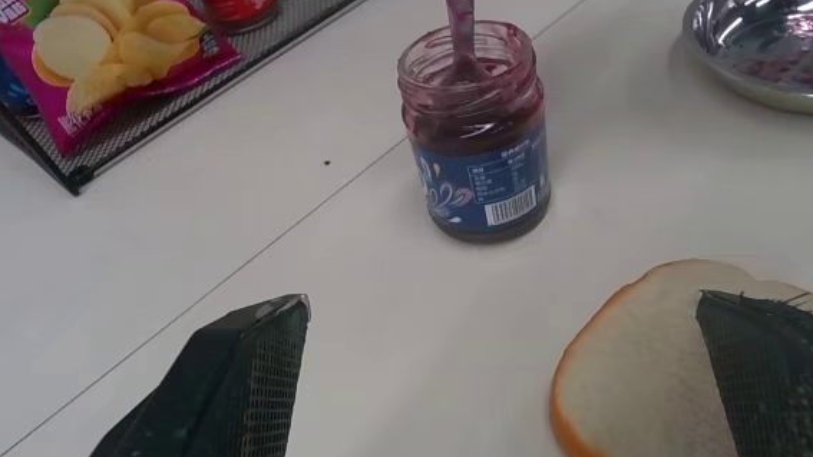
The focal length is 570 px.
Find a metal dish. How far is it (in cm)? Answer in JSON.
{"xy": [803, 36], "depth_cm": 31.0}
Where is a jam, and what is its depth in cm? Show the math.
Position in the image: (472, 116)
Opposite edges: (412, 145), (543, 121)
Size in pixels = √((543 − 412)² + (145 − 121)²) = 133 px
Actual size ≈ 5.4 cm
Distance = focal length × actual size / size in pixels = 570 × 5.4 / 133 = 23.1 cm
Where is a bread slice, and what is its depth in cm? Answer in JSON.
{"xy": [637, 416], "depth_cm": 18.1}
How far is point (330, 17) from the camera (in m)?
0.455
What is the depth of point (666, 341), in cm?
19.6
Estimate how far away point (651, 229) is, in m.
0.250
